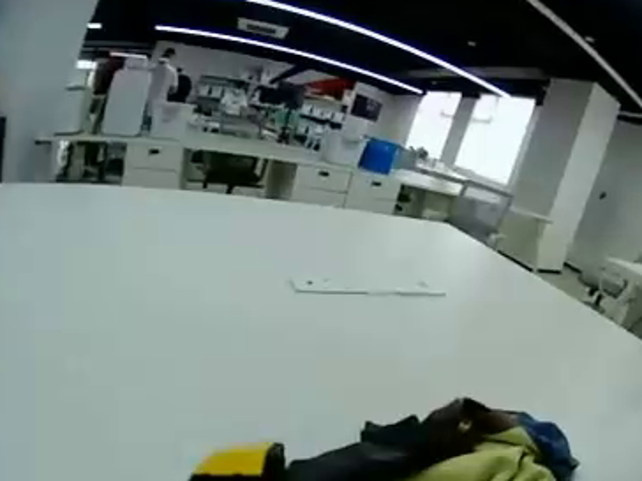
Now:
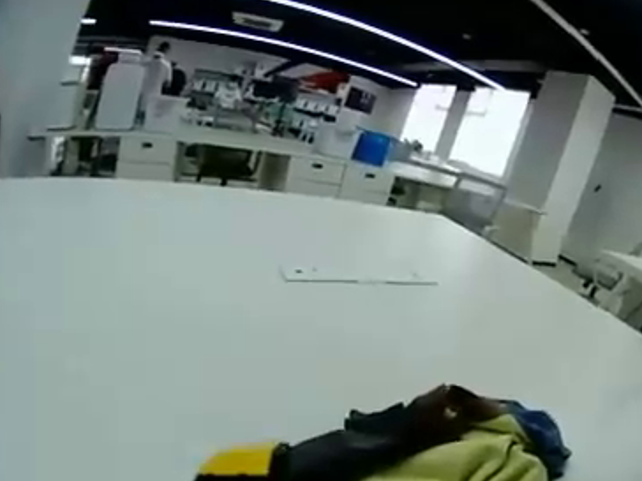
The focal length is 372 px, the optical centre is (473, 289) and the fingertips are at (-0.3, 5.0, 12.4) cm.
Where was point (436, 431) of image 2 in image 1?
[451, 443]
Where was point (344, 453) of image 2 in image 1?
[363, 465]
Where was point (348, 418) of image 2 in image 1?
[363, 430]
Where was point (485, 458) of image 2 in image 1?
[498, 469]
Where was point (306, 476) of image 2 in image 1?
out of view
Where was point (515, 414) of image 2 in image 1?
[526, 426]
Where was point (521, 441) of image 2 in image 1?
[531, 452]
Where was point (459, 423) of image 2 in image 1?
[472, 435]
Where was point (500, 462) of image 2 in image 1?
[511, 473]
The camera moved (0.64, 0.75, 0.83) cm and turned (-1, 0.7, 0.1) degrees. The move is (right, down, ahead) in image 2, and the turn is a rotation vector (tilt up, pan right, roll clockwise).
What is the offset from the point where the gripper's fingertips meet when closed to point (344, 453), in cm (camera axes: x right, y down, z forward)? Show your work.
In image 1: (363, 465)
Lens distortion: too large to triangulate
Depth by eye ≈ 20.8 cm
Right of the camera ≈ -8.1 cm
Down from the camera ≈ 10.4 cm
From the fingertips = (right, down, depth) - fingertips = (-8.1, 10.4, 20.8) - (-0.3, 5.0, 12.4) = (-7.8, 5.4, 8.4) cm
Between the fingers? no
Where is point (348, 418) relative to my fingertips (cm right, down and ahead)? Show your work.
In image 1: (363, 430)
Lens distortion: too large to triangulate
Depth by eye ≈ 29.8 cm
Right of the camera ≈ -11.0 cm
Down from the camera ≈ 11.3 cm
From the fingertips = (right, down, depth) - fingertips = (-11.0, 11.3, 29.8) - (-0.3, 5.0, 12.4) = (-10.7, 6.3, 17.4) cm
Between the fingers? no
